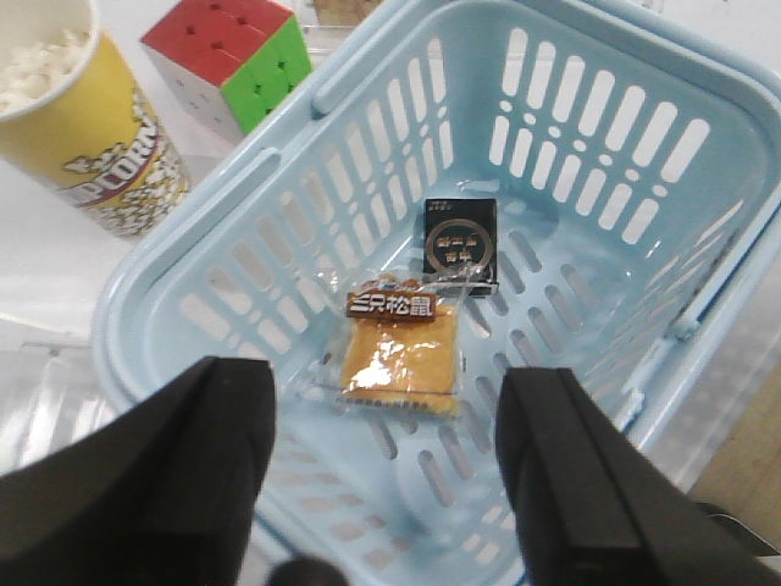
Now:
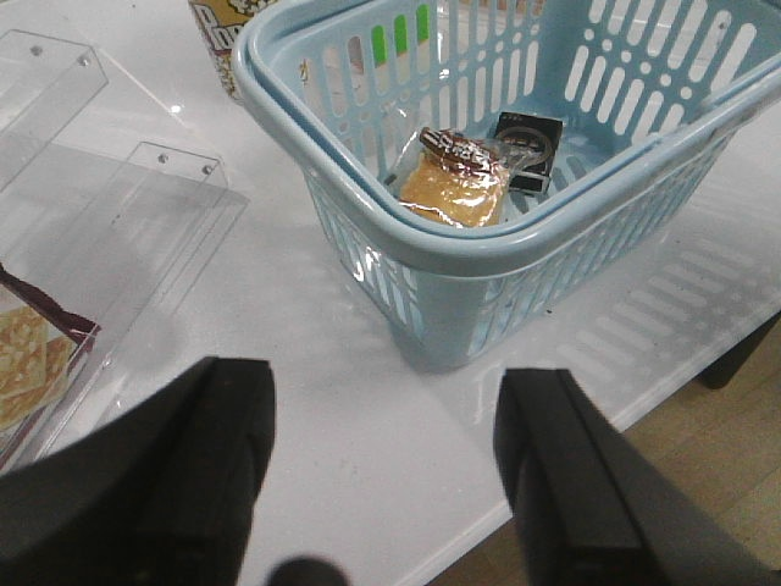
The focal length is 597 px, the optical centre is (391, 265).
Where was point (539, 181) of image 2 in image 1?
[488, 288]
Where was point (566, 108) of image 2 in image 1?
[495, 171]
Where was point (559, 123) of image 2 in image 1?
[493, 202]
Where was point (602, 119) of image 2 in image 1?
[537, 185]
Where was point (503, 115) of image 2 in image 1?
[428, 204]
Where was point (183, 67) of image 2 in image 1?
[40, 200]
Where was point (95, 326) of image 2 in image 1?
out of view
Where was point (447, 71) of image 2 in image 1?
[355, 203]
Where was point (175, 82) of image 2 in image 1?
[36, 225]
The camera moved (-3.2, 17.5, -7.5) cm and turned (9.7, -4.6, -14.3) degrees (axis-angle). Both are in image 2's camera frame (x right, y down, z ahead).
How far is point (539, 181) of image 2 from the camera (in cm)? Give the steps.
Same point in image 1: (488, 288)
Lens distortion: small
Corrected for the turn = (488, 288) rotated by (-9.7, 4.6, 14.3) degrees = (519, 422)
Shift in y = 422 - 181 = 241 px
Pixels from centre = 422 - 265 = 157 px
Depth = (focal length * move down - pixels from centre * move ahead) / shift = (597 * 17.5 - 157 * (-7.5)) / 241 = (10447.5 - (-1177.5)) / 241 = 11625 / 241 = 48.2 cm
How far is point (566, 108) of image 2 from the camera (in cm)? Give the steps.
Same point in image 1: (495, 171)
Lens distortion: small
Corrected for the turn = (495, 171) rotated by (-9.7, 4.6, 14.3) degrees = (551, 306)
Shift in y = 306 - 108 = 198 px
Pixels from centre = 306 - 265 = 41 px
Depth = (focal length * move down - pixels from centre * move ahead) / shift = (597 * 17.5 - 41 * (-7.5)) / 198 = (10447.5 - (-307.5)) / 198 = 10755 / 198 = 54.3 cm
